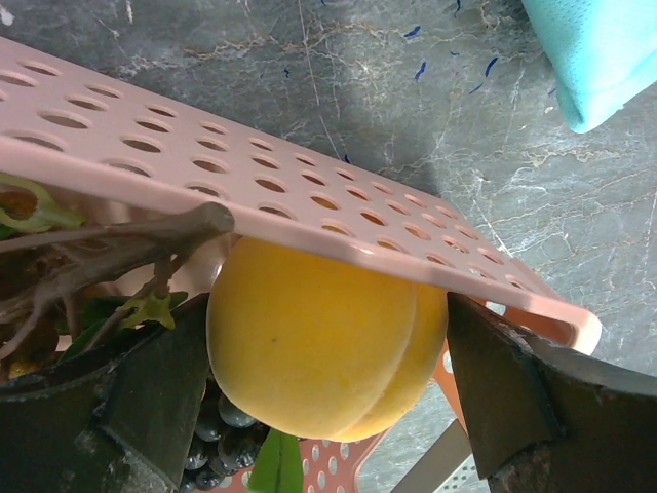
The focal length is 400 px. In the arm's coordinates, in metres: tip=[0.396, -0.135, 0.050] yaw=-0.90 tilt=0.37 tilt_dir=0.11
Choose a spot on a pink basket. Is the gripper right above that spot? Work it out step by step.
Pink basket: at (87, 134)
Going straight down, the gripper lands at: (328, 297)
Gap right in the image ≈ -0.051 m
Gap up in the image ≈ 0.075 m
Image right, in the arm's axes = (cos(yaw), sin(yaw)) = (cos(-0.90), sin(-0.90)) = (0.622, -0.783)
Image up, in the arm's axes = (-sin(yaw), cos(yaw)) = (0.783, 0.622)
Move = gap right × image right + gap up × image up = -0.051 × (0.622, -0.783) + 0.075 × (0.783, 0.622) = (0.027, 0.087) m
Goal = tip + move = (0.396, -0.135) + (0.027, 0.087) = (0.423, -0.048) m
Distance to move = √(0.027² + 0.087²) = 0.091 m
Lined up (within 0.02 m)? 0.091 ≥ 0.02, so no
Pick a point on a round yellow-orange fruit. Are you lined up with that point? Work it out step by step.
Round yellow-orange fruit: at (324, 346)
Going straight down, the gripper lands at: (328, 297)
Gap right in the image ≈ -0.009 m
Gap up in the image ≈ 0.021 m (as if seen from straight overhead; perspective puts the point's pixel below the landing spot)
Image right, in the arm's axes = (cos(yaw), sin(yaw)) = (cos(-0.90), sin(-0.90)) = (0.622, -0.783)
Image up, in the arm's axes = (-sin(yaw), cos(yaw)) = (0.783, 0.622)
Move = gap right × image right + gap up × image up = -0.009 × (0.622, -0.783) + 0.021 × (0.783, 0.622) = (0.011, 0.020) m
Goal = tip + move = (0.396, -0.135) + (0.011, 0.020) = (0.407, -0.115) m
Distance to move = √(0.011² + 0.020²) = 0.023 m
Lined up (within 0.02 m)? 0.023 ≥ 0.02, so no
